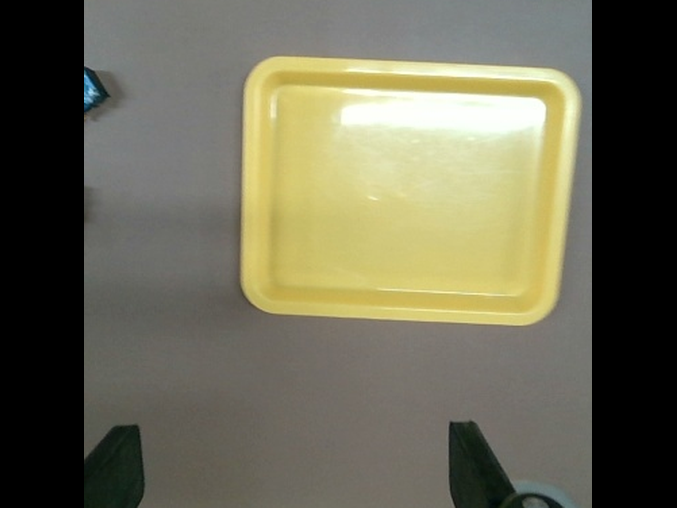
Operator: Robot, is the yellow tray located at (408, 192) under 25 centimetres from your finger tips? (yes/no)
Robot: no
